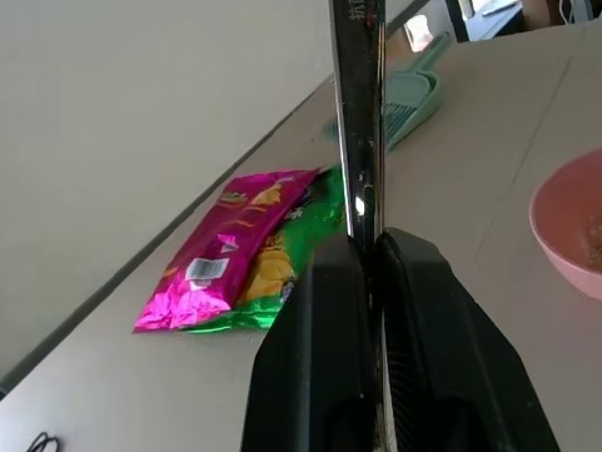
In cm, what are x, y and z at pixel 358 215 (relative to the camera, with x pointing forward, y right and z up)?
(9.3, 1.1, 0.2)

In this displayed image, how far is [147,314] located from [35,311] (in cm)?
23.7

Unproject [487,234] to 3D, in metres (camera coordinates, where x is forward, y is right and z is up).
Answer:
(0.386, 0.147, -0.007)

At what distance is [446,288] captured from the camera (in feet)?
0.24

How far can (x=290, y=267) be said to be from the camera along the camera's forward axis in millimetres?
422

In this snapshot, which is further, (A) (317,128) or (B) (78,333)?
(A) (317,128)

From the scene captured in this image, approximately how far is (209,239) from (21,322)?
318mm

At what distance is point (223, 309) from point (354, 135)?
353 mm

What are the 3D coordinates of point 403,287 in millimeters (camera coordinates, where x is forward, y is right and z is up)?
(74, 15, -9)

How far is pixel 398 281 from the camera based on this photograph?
77mm

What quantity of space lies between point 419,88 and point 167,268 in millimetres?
358

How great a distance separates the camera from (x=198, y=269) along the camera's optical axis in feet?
1.50

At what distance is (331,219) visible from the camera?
46.2 cm

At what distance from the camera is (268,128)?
861mm

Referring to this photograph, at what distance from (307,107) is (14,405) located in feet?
1.79

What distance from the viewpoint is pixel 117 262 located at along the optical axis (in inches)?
27.67

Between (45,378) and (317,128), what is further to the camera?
(317,128)

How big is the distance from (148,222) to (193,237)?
0.22 meters

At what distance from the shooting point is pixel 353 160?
91 millimetres

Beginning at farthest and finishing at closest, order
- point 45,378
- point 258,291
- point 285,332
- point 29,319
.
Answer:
point 29,319, point 45,378, point 258,291, point 285,332

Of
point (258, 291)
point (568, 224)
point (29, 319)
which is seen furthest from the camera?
point (29, 319)

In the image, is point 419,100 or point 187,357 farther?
point 419,100

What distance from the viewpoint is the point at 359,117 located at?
8.8cm
